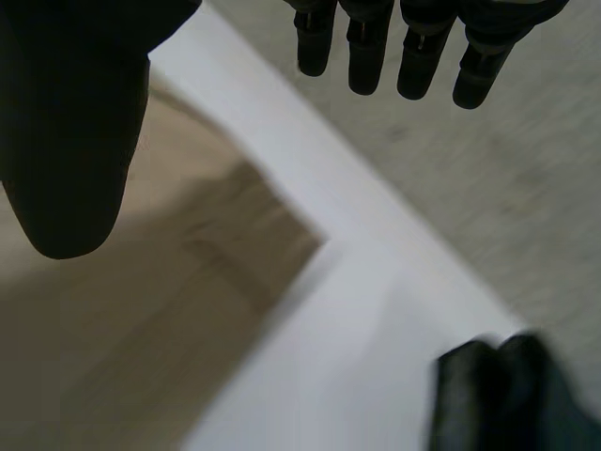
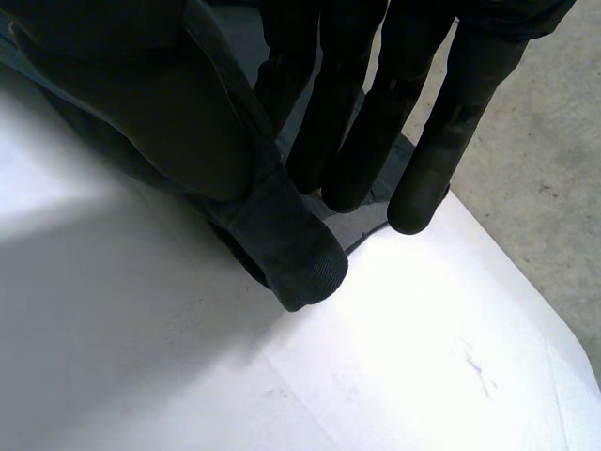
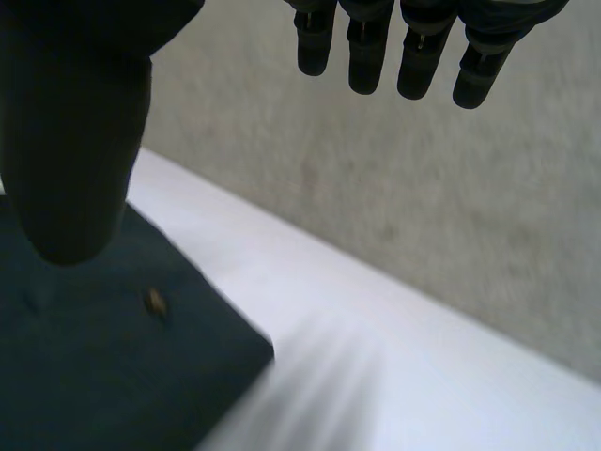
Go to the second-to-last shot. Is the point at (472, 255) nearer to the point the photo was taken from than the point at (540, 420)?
no
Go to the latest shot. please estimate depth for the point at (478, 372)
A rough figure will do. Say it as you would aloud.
four hundred sixty-three millimetres
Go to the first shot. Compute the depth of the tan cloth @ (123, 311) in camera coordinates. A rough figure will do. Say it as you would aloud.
one hundred eighty-four millimetres
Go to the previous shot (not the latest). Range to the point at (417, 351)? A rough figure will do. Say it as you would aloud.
two hundred forty-one millimetres
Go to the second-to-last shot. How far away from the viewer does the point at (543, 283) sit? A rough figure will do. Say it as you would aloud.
five hundred ninety-seven millimetres
